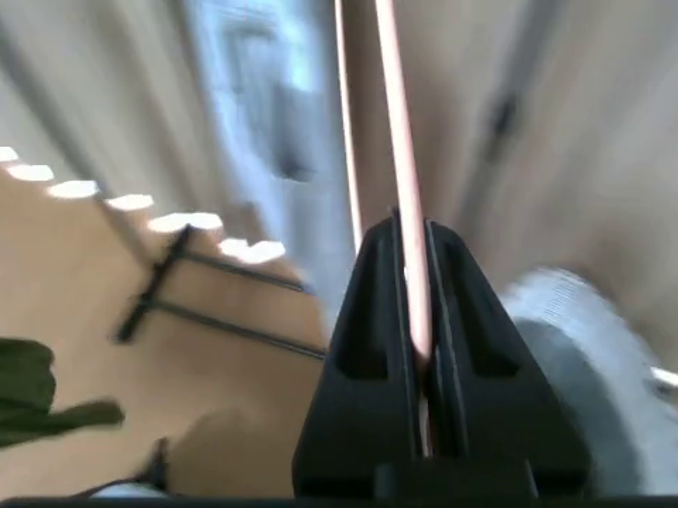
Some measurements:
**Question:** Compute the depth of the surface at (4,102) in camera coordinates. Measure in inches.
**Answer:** around 46.1 inches

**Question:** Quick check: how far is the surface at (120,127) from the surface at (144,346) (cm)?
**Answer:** around 54.8 centimeters

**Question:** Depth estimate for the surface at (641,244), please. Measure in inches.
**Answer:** around 34.4 inches

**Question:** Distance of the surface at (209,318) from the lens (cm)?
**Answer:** around 125.6 centimeters

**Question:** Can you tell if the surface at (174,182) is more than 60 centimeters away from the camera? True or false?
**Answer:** true

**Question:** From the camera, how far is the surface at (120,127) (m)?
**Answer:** around 1.103 meters

